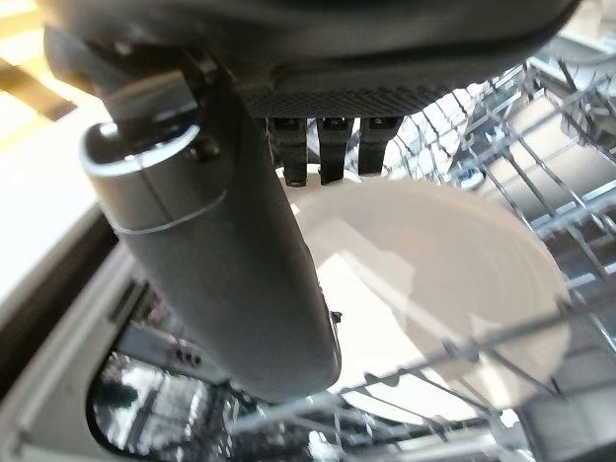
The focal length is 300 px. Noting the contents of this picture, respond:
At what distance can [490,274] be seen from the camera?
0.637 ft

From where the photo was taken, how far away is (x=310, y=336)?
0.325 feet

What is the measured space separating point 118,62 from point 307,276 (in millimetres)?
62

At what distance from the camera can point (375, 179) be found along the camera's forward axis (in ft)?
0.56

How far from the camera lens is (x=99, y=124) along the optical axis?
5.8cm

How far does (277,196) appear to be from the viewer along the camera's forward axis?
7.2 centimetres

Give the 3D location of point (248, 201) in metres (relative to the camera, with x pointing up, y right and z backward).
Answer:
(0.006, -0.013, -0.063)

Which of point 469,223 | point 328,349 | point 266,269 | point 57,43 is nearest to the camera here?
point 57,43

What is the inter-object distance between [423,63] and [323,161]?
9.9 cm

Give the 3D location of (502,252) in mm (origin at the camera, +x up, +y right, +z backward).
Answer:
(-13, 120, -186)

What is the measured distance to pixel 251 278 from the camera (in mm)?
70

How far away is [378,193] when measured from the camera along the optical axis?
17.7cm

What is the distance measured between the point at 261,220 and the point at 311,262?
28mm

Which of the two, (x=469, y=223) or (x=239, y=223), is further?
(x=469, y=223)

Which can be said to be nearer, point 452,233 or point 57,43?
point 57,43

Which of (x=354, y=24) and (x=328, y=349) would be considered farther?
(x=328, y=349)

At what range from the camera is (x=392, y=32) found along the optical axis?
0.05 m

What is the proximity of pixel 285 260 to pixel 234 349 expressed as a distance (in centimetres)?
3.4

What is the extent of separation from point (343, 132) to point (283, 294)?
8.7cm

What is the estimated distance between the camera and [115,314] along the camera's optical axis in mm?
161

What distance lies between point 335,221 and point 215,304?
12.0cm

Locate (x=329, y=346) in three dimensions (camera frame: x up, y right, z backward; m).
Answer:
(-0.043, 0.008, -0.110)

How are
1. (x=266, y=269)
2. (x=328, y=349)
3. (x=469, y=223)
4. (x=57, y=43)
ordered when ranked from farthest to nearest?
(x=469, y=223)
(x=328, y=349)
(x=266, y=269)
(x=57, y=43)
